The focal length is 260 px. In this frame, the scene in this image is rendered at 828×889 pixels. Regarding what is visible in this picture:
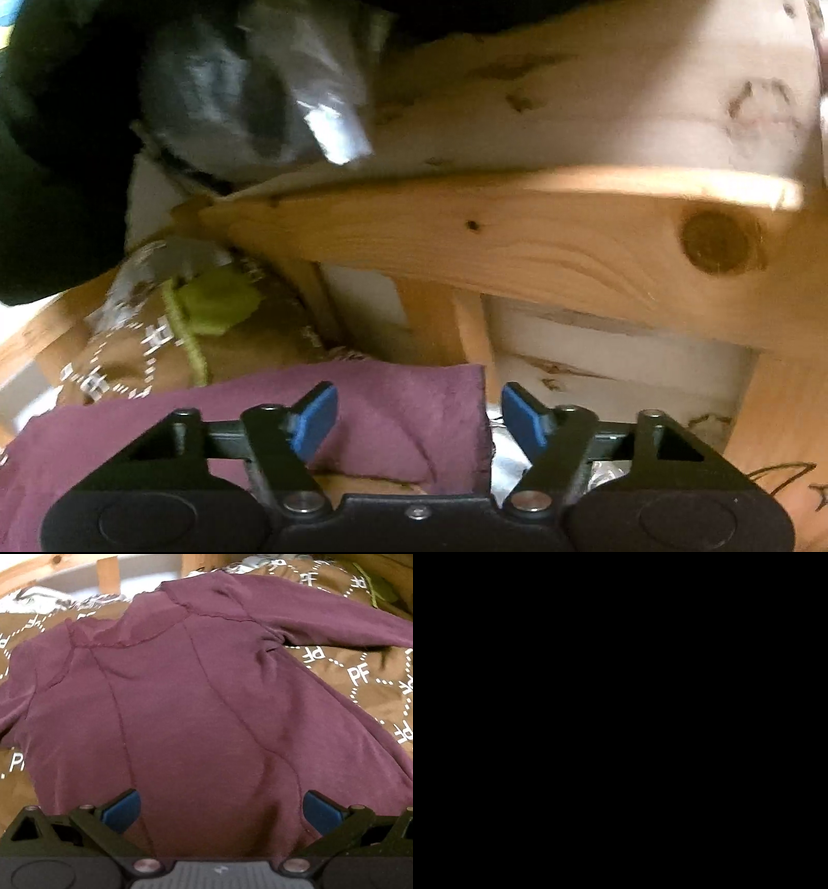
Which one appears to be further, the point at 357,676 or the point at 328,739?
the point at 357,676

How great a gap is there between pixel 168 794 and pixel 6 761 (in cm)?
20.5

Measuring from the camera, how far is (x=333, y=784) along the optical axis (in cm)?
19.8

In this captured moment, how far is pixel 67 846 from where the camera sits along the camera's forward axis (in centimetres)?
6.3

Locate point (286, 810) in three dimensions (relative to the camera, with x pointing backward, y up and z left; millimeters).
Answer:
(-180, -69, -61)

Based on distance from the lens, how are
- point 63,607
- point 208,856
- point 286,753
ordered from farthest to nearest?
point 63,607
point 286,753
point 208,856

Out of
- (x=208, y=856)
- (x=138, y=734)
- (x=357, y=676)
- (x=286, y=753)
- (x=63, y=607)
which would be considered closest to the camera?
(x=208, y=856)

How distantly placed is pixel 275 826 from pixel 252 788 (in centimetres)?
3.7

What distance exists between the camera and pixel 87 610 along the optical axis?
0.38 metres

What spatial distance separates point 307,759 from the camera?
202mm

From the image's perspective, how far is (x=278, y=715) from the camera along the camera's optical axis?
0.26 metres

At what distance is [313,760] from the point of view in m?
0.20

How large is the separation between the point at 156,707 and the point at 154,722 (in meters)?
0.02

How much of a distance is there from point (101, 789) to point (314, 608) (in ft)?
1.19

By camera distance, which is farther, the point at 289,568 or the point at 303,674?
the point at 289,568

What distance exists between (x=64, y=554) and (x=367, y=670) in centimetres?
57.7

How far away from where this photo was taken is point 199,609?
0.35m

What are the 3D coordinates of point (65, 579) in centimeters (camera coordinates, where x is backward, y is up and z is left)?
(-42.2, 30.7, 30.8)

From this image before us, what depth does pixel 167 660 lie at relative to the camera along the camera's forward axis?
1.026 feet

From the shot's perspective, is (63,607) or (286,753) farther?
(63,607)

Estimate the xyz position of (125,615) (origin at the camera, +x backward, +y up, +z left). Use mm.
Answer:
(-329, 152, 117)

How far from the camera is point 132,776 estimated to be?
219mm

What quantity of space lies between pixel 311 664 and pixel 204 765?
0.20m
